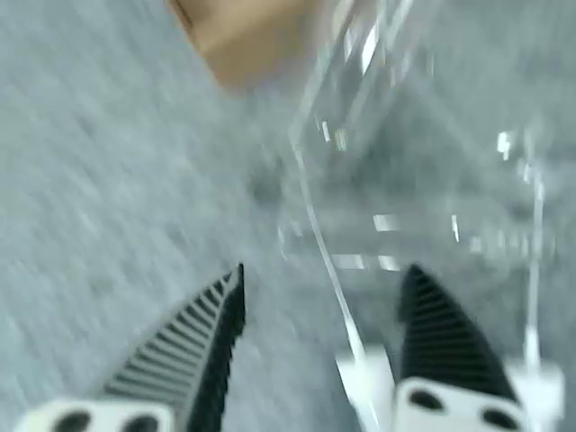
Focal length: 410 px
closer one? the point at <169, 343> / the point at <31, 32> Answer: The point at <169, 343>
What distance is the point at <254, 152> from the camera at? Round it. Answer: 0.22 metres
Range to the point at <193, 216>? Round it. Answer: 0.23 metres
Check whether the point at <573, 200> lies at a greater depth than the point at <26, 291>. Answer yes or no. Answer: No
